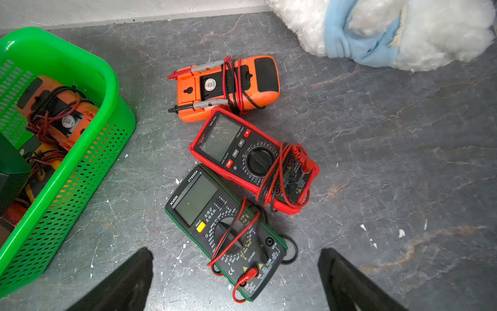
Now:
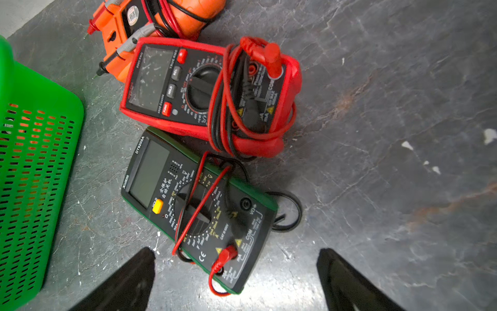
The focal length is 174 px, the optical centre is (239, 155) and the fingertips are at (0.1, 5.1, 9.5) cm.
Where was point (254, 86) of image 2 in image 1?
[291, 172]
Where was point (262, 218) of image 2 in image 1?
[279, 253]
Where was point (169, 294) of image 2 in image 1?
[183, 297]
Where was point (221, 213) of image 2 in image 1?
[251, 243]
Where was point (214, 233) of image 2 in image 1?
[243, 256]
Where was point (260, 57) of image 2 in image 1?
[302, 160]
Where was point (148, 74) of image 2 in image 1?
[218, 133]
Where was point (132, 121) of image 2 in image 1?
[179, 151]
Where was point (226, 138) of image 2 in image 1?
[270, 198]
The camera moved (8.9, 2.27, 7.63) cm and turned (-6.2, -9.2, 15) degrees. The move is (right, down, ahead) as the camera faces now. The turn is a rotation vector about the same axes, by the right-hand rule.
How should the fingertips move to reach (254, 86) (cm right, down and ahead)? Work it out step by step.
In image 1: (291, 172)
Lens distortion: small
Without the rotation = (291, 172) rotated by (6.2, 9.2, -15) degrees = (323, 135)
Disparity in x = 323 - 254 = 69 px
Pixels from centre = 323 - 239 = 84 px
Depth = (focal length · move right - pixels from centre · move ahead) / disparity = (174 · 8.9 - 84 · 7.63) / 69 = (1548.6 - 640.92) / 69 = 907.68 / 69 = 13.2 cm
Right of the camera ≈ 1.1 cm
Down from the camera ≈ -4.9 cm
From the fingertips = (right, down, depth) - fingertips = (1.1, -4.9, 13.2) - (0.1, 5.1, 9.5) = (1.0, -10.0, 3.7) cm
If I closed now, would that point be between the fingertips? no
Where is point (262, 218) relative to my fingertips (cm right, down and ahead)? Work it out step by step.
In image 1: (279, 253)
Lens distortion: small
Without the rotation = (279, 253) rotated by (6.2, 9.2, -15) degrees = (329, 218)
Disparity in x = 329 - 262 = 67 px
Pixels from centre = 329 - 239 = 90 px
Depth = (focal length · move right - pixels from centre · move ahead) / disparity = (174 · 8.9 - 90 · 7.63) / 67 = (1548.6 - 686.7) / 67 = 861.9 / 67 = 12.9 cm
Right of the camera ≈ 1.7 cm
Down from the camera ≈ 4.3 cm
From the fingertips = (right, down, depth) - fingertips = (1.7, 4.3, 12.9) - (0.1, 5.1, 9.5) = (1.6, -0.8, 3.4) cm
If I closed now, would that point be between the fingertips? no
